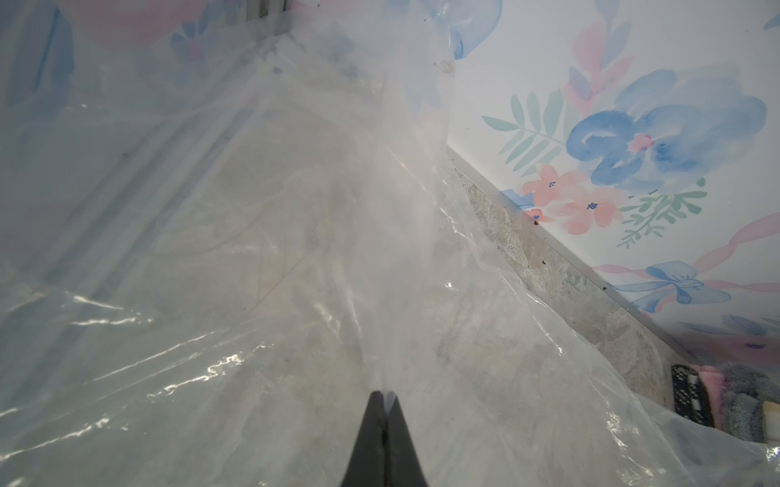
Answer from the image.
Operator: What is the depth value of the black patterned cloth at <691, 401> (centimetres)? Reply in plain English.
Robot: Along the camera's viewing axis, the black patterned cloth at <691, 401> is 46.3 cm out.
